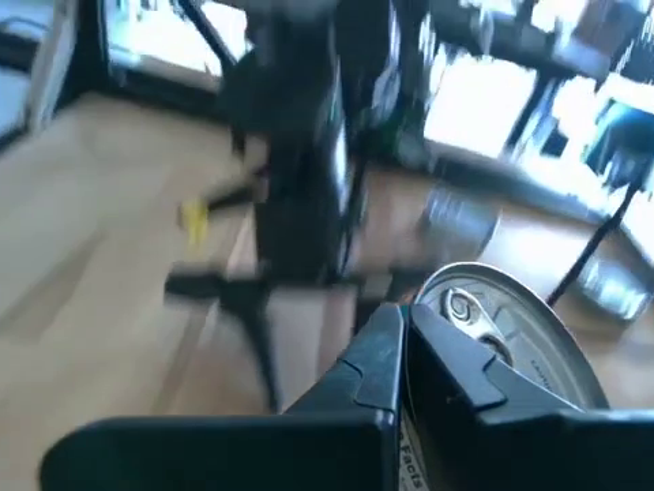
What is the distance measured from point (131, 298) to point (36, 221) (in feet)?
0.373

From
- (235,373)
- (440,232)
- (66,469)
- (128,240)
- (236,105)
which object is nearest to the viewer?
(66,469)

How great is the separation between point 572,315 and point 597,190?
337mm

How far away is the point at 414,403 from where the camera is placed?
9.0cm

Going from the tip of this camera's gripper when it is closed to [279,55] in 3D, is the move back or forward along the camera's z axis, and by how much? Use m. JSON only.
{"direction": "forward", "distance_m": 0.125}

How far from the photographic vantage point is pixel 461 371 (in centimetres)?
6.8

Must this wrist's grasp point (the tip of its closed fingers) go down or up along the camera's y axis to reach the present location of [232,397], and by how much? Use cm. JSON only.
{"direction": "down", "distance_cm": 8.1}

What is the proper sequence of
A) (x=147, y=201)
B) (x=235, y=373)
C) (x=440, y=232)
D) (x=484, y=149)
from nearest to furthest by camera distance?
(x=235, y=373)
(x=147, y=201)
(x=440, y=232)
(x=484, y=149)

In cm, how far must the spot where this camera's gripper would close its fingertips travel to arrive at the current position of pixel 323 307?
27.3

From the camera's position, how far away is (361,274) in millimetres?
301

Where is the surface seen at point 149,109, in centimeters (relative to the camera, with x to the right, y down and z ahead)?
(-21.9, -16.8, 56.8)

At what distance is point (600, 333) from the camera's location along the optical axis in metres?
0.432

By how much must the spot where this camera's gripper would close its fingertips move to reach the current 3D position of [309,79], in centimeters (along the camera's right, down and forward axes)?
(-2.9, -10.4, 12.2)

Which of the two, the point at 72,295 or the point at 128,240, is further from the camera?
the point at 128,240

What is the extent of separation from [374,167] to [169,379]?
1.281 feet

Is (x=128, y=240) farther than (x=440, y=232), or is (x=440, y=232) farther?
(x=440, y=232)

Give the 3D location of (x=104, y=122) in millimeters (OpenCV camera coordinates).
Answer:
(-250, -139, 521)

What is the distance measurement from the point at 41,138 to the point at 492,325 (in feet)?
1.619

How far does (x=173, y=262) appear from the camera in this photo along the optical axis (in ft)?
1.241

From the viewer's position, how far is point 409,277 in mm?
280

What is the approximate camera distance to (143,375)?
0.971 ft

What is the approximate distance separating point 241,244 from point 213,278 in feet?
0.437

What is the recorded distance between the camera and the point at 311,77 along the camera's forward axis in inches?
9.04

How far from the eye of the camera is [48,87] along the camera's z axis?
487 mm

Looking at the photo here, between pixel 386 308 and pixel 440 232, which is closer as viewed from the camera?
pixel 386 308

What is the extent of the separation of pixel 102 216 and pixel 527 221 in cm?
50.0

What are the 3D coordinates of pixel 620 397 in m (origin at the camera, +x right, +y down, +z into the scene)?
(0.263, 0.137, 0.371)
